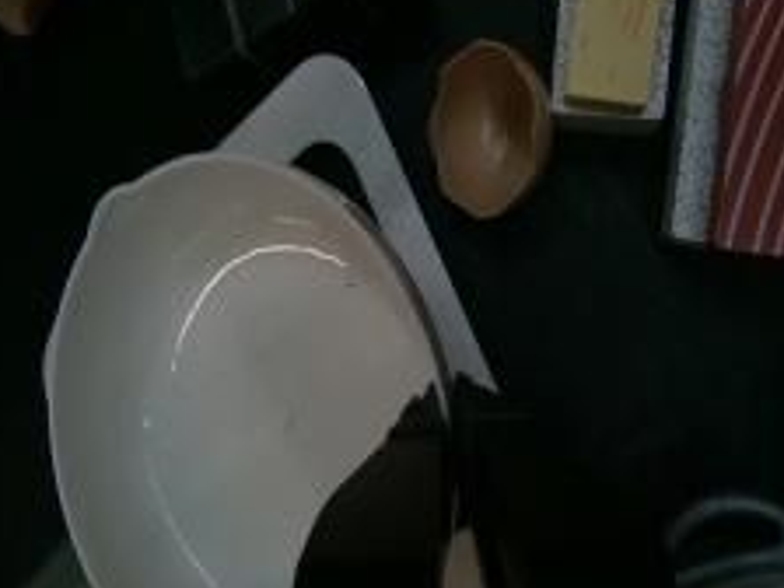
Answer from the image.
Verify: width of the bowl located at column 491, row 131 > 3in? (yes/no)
no
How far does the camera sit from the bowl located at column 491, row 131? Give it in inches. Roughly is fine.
7in
